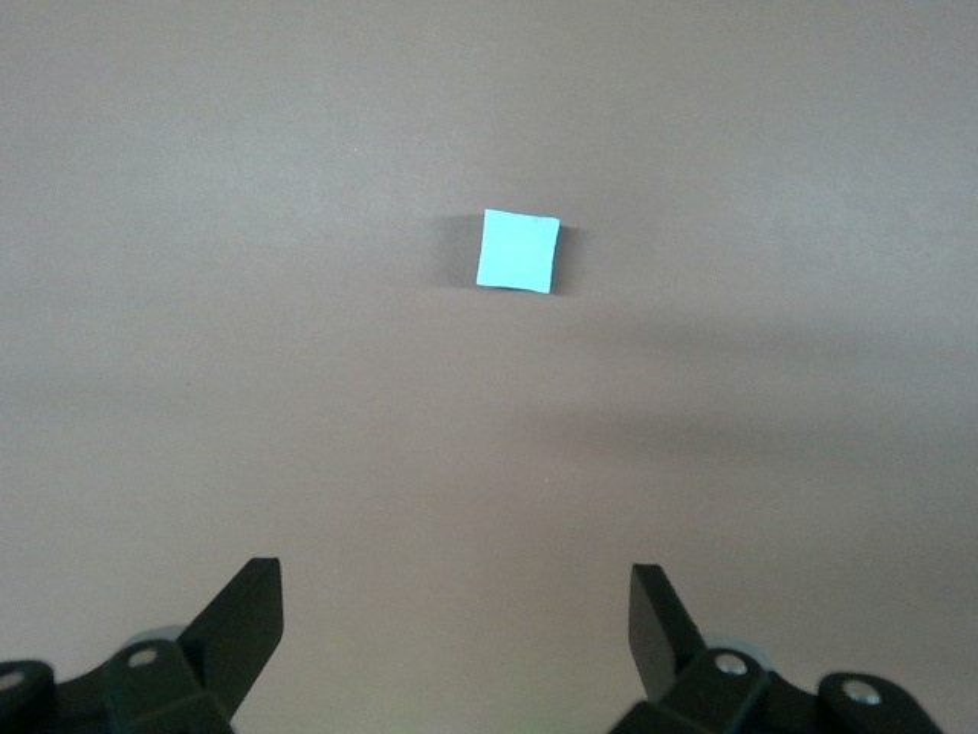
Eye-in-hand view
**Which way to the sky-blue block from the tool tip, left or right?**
right

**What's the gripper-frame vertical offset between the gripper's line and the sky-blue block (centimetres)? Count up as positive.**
14.0

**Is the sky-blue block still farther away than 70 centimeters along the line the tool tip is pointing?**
no

